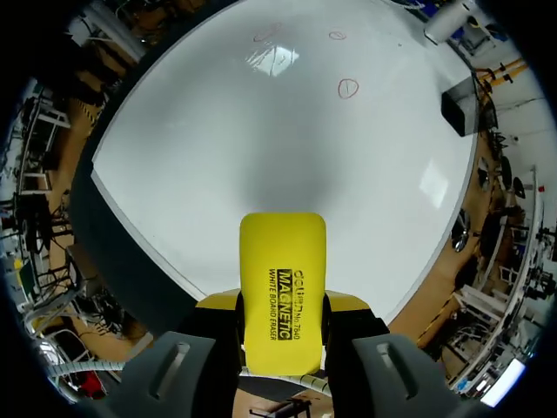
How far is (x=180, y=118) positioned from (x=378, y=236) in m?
0.301

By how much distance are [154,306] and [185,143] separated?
252 mm

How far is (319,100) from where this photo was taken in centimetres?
19.6

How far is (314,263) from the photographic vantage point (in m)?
0.101

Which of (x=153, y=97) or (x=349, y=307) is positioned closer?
(x=349, y=307)

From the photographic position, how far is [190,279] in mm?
209

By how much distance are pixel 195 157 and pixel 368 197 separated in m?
0.217

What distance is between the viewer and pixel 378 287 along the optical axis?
0.700 ft

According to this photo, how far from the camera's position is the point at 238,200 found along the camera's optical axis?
0.203 meters

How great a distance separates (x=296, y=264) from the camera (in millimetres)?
99

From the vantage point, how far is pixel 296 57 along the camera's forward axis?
19.1 centimetres

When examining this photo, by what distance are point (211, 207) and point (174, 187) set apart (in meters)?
0.060

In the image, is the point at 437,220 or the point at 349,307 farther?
the point at 437,220

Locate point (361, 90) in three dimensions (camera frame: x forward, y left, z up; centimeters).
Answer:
(19.5, -10.9, 17.0)

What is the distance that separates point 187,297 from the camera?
210 millimetres

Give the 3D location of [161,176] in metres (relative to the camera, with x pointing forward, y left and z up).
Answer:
(0.200, 0.160, 0.049)
